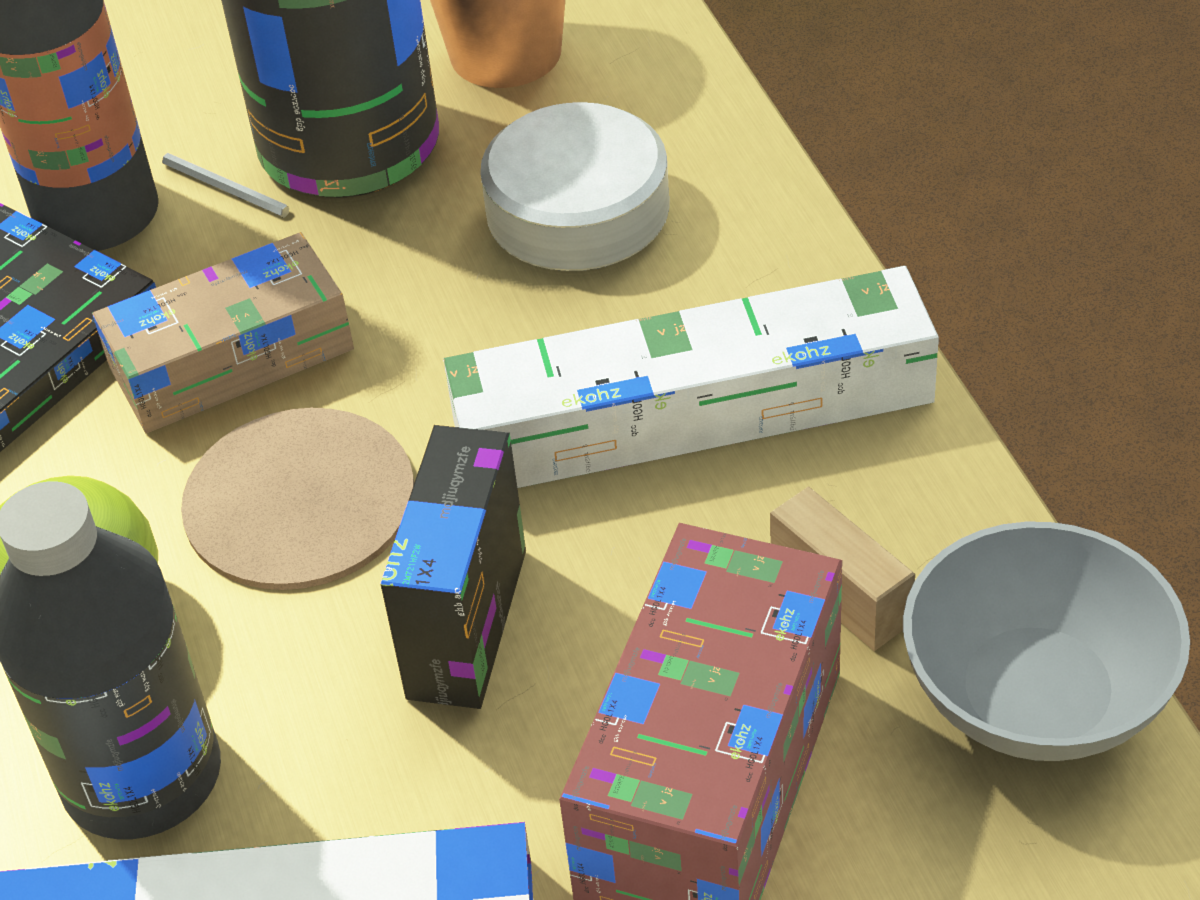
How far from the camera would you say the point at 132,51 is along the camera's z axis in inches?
45.24

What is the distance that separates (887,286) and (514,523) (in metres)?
0.192

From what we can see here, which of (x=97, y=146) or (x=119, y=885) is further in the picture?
(x=97, y=146)

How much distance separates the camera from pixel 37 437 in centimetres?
96.8

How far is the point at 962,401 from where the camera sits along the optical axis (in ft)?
3.107

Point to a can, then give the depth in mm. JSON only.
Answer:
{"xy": [575, 186], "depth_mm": 1003}

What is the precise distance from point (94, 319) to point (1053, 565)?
1.377ft

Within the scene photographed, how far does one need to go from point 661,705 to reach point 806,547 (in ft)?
0.403

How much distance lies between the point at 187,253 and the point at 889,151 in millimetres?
1450

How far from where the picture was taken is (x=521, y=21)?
1075 millimetres

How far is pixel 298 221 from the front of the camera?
1.052 m

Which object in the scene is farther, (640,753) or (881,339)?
(881,339)

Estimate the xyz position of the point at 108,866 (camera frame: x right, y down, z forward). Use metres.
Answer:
(-0.173, 0.146, 0.788)

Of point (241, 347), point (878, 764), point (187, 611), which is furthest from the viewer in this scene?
point (241, 347)

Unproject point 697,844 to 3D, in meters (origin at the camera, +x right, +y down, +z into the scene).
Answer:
(0.032, 0.129, 0.734)

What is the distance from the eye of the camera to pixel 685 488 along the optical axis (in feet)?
3.033

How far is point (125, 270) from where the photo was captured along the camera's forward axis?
1.008 meters

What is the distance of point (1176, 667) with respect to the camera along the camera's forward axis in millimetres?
802
